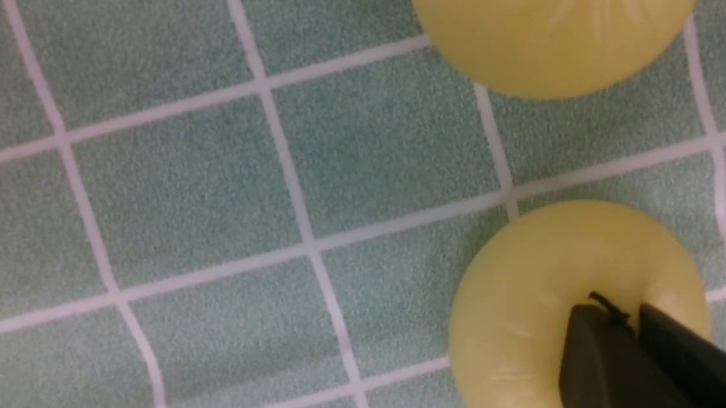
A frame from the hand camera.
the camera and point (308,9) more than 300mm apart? No
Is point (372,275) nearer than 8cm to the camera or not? No
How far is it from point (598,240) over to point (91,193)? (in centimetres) About 11.4cm
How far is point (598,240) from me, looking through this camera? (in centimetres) About 11.6cm
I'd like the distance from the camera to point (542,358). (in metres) About 0.115m
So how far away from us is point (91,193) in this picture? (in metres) About 0.140m
